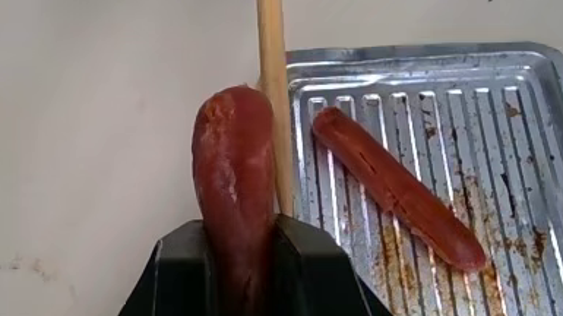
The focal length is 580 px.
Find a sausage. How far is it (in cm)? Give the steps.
Location: (397, 190)
Endpoints: (318, 116), (479, 268)
Size in the image = sqrt((479 - 318)**2 + (268 - 116)**2) = 221 px
Actual size ~ 8.9 cm
Depth = focal length * actual size / size in the image = 580 * 8.9 / 221 = 23.4 cm
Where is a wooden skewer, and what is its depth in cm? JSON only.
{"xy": [272, 63], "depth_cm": 11.3}
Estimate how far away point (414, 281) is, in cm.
23.5
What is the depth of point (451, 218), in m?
0.23
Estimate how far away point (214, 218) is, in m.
0.09
